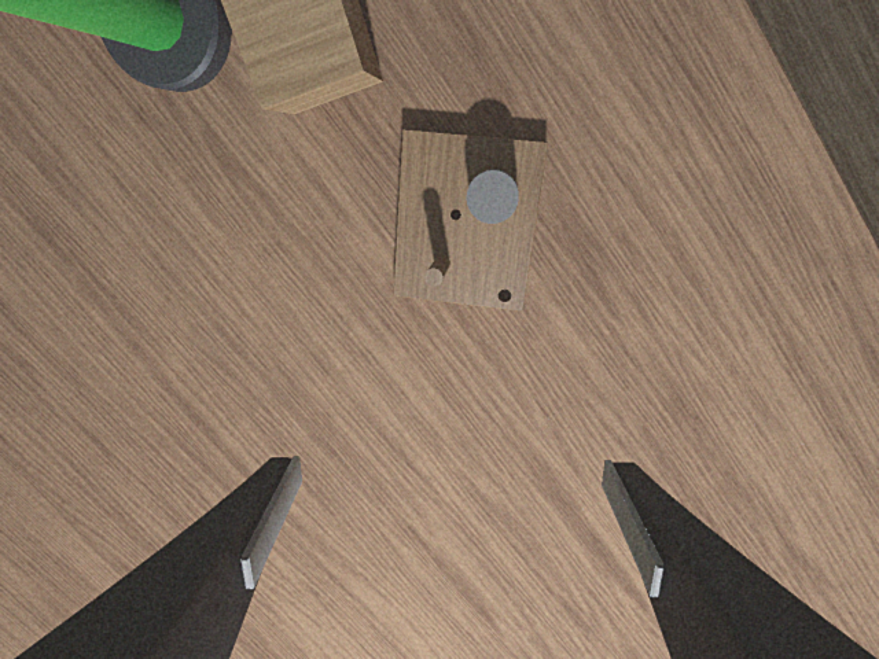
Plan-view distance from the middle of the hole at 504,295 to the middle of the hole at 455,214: 3 inches
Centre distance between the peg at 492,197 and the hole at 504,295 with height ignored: 3 inches
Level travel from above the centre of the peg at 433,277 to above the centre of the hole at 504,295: 2 inches
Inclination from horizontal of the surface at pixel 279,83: 0°
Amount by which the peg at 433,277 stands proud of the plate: 2 inches
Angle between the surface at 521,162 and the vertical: 90°
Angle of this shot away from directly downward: 21°
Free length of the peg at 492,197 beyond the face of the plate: 1 inch
